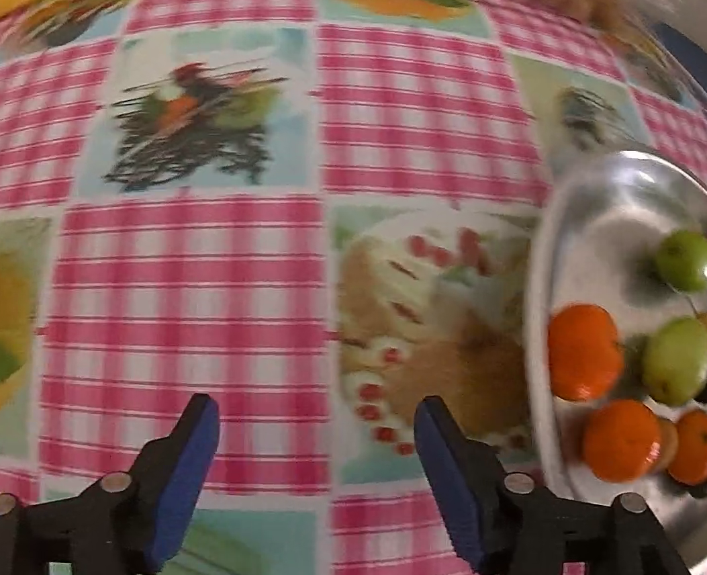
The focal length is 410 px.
Tell me how far into the scene point column 31, row 305 sits, measured from the camera. Use cm.
13.9 centimetres
How far away does point column 94, row 249 sit from the point where this was shot (cm)?
15.2 centimetres
How far is point column 295, row 287 from where the picture was taken (cm)?
16.0 centimetres
Can you estimate how far point column 295, row 287 is from point column 94, row 249 (cm)?
9.0 centimetres
Which sits in front relative to the camera, point column 176, row 483 or point column 319, row 213?
point column 176, row 483
Report the depth value at point column 362, row 14. Use cm.
21.6 centimetres
Estimate depth: point column 502, row 285. Use cm.
17.4 centimetres
